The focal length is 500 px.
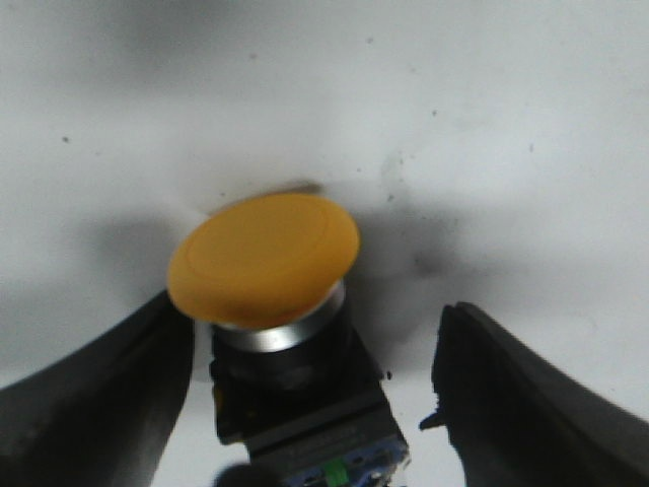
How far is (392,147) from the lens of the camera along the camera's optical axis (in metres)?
0.12

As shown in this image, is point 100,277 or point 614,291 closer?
point 100,277

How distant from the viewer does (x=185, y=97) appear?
103mm

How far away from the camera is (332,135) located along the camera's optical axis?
0.374 ft

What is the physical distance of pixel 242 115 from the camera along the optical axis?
4.22 inches

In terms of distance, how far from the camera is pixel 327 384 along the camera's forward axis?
106 millimetres

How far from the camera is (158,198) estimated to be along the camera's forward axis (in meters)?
0.11

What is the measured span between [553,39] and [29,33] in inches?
4.40

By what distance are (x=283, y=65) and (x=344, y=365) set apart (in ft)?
0.22

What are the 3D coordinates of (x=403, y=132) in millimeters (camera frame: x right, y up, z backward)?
(18, 21, -118)

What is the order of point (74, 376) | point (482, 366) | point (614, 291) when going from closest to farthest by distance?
point (74, 376)
point (482, 366)
point (614, 291)

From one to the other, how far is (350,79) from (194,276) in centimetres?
5.4

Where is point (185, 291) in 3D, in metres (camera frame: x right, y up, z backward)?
(-0.026, -0.013, -0.092)

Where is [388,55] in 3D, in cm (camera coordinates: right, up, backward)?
(1.4, 3.7, -11.0)

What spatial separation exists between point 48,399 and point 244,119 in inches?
2.51

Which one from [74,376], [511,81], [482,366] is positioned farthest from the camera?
[511,81]

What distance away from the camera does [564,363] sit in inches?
6.37

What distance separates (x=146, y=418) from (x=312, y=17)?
0.08 meters

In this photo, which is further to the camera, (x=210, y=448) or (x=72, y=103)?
(x=210, y=448)

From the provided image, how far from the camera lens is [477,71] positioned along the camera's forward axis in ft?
0.38

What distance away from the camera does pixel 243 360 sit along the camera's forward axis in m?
0.10

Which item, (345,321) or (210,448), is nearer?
(345,321)

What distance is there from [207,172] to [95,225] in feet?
0.09
